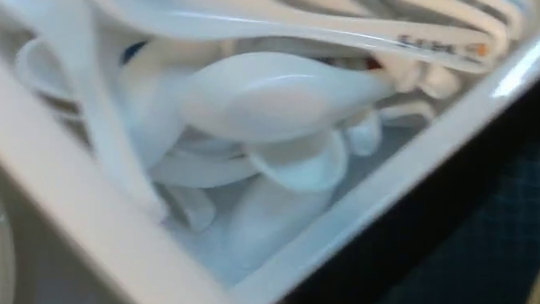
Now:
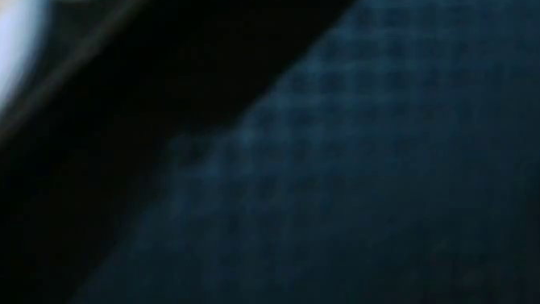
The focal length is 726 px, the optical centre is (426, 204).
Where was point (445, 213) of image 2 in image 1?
out of view
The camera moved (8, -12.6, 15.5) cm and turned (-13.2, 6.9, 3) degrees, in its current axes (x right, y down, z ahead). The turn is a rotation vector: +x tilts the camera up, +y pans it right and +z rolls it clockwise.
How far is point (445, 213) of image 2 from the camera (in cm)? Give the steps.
Same point in image 1: out of view, so can't triangulate
Depth by eye ≈ 23.9 cm
